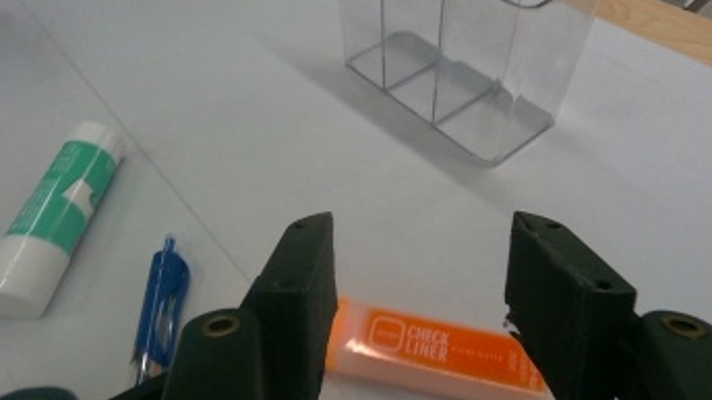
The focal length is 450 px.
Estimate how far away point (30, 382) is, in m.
0.172
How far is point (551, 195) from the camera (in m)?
0.222
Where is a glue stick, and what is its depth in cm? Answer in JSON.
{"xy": [25, 268], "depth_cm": 17.7}
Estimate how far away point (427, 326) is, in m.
0.164
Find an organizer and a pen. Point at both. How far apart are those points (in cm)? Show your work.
Organizer: pixel (464, 42), depth ≈ 19.5 cm
Pen: pixel (168, 274), depth ≈ 18.9 cm
Difference in the image plane ≈ 16.1 cm
Depth difference = 19.5 − 18.9 = 0.6 cm
Straight-line distance = √(difference in the image plane² + depth difference²) = √(16.1² + 0.6²) = 16.1 cm
